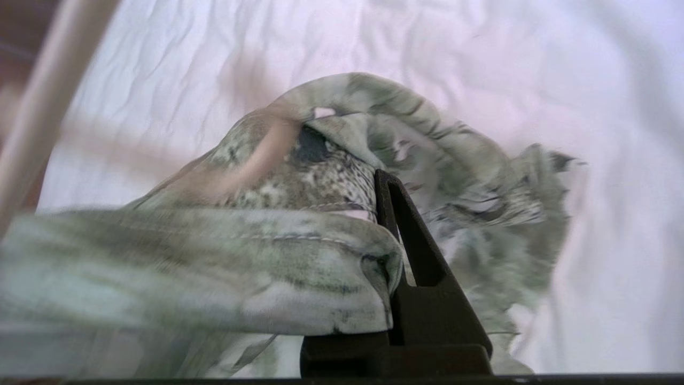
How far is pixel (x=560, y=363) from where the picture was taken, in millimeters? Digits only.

219

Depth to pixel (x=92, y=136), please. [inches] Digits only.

23.6

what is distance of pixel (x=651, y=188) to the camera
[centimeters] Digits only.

20.7

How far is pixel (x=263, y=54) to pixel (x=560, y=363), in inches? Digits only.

16.4

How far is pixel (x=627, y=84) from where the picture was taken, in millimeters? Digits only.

225

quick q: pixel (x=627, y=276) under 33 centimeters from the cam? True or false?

True

